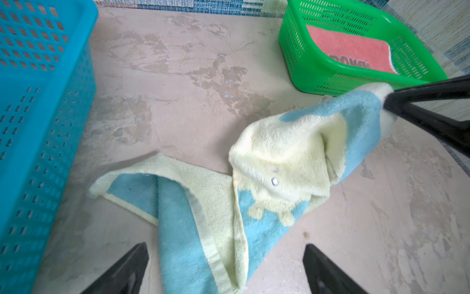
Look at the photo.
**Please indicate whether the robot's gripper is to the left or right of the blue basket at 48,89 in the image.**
right

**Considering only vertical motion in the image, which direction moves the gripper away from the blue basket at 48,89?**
down

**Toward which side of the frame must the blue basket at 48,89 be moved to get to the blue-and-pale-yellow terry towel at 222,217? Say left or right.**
right

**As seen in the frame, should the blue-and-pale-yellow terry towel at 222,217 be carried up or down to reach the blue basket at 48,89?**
up

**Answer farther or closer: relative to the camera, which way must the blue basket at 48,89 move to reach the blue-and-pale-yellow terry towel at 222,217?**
farther

